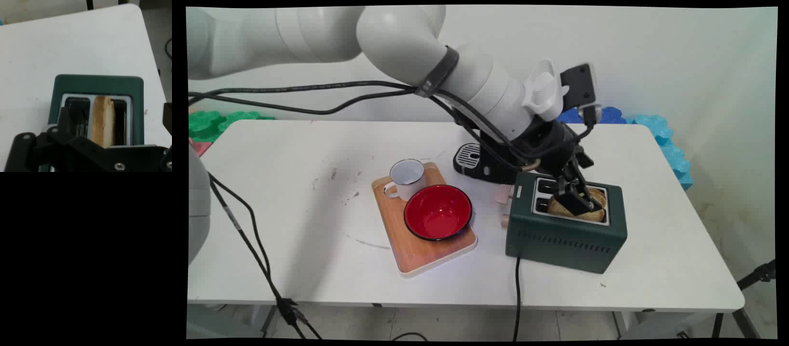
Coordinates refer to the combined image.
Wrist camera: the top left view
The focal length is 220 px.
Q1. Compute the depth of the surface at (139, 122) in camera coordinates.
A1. 10.9 inches.

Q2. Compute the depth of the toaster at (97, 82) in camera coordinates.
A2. 12.0 inches.

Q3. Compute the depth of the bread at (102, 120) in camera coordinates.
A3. 9.5 inches.

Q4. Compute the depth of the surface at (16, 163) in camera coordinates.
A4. 4.0 inches.

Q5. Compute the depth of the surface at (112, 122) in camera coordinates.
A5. 11.4 inches.

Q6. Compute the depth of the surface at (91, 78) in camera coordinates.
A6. 12.1 inches.

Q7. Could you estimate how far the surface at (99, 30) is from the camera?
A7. 21.4 inches.

